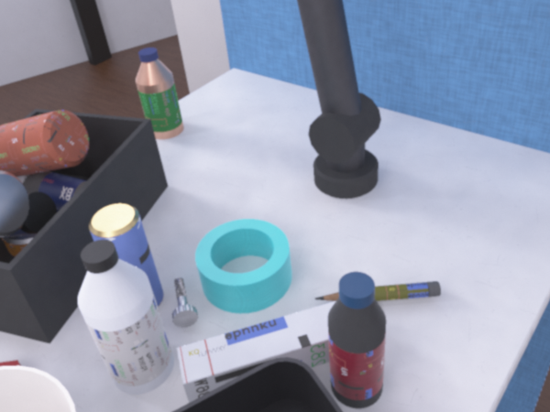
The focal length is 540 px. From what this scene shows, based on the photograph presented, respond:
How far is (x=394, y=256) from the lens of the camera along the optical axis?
0.681 m

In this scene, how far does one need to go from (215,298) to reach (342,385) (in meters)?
0.185

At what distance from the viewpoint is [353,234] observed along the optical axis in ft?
2.355

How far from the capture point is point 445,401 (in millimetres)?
529

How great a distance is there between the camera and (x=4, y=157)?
2.283 ft

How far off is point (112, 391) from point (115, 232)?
0.165 m

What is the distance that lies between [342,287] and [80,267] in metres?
0.353

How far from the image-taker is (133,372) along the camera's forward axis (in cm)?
54.0

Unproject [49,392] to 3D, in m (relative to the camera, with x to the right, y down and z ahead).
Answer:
(-0.203, 0.168, 0.495)

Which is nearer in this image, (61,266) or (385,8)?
(61,266)

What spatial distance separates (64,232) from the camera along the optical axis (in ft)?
2.033

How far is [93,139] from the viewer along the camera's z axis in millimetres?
814

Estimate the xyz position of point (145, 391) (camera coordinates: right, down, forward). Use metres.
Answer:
(-0.132, 0.189, 0.562)

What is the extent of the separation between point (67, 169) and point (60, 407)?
46.3 centimetres

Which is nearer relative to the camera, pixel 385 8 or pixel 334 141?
pixel 334 141

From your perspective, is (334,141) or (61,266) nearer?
(61,266)

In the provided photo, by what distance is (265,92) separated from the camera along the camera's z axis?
3.452 feet
